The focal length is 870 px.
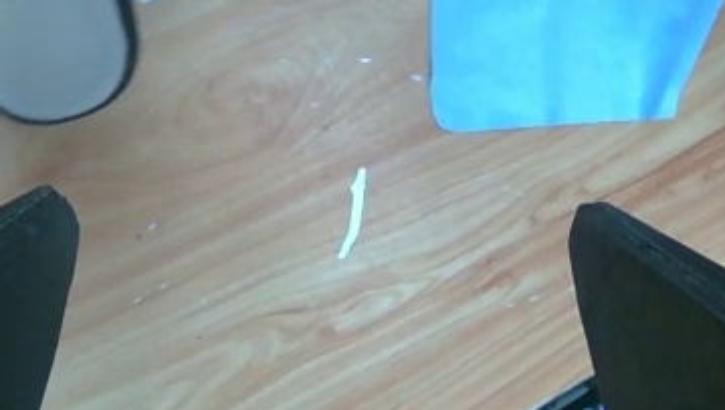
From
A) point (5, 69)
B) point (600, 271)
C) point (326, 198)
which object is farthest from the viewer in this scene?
point (326, 198)

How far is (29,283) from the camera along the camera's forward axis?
12.9 cm

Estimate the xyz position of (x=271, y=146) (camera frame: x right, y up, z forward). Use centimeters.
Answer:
(-3.3, 2.1, 30.9)

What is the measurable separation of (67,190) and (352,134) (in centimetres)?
10.2

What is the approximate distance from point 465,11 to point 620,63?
0.072 meters

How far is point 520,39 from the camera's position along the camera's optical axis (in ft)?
1.095

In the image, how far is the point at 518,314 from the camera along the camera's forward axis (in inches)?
14.08

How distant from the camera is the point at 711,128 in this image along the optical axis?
0.373m

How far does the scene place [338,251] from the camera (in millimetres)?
326

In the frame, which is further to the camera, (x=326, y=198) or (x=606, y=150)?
(x=606, y=150)

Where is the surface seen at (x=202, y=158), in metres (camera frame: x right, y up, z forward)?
(-0.056, 0.016, 0.302)

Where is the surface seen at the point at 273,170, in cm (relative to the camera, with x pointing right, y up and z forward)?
(-3.2, 1.3, 31.1)

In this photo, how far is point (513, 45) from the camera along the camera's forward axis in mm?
333

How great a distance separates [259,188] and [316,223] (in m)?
0.025

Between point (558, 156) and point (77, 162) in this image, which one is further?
point (558, 156)

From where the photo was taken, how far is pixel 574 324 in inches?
14.48

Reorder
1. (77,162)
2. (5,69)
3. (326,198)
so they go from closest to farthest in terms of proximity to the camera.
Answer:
(5,69)
(77,162)
(326,198)

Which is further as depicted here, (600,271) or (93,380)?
(93,380)

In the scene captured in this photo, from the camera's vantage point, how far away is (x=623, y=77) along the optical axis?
35.3 centimetres

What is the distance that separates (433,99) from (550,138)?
0.175ft

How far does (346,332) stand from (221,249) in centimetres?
5.9

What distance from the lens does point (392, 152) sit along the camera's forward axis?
12.81 inches

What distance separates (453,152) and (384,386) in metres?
0.093
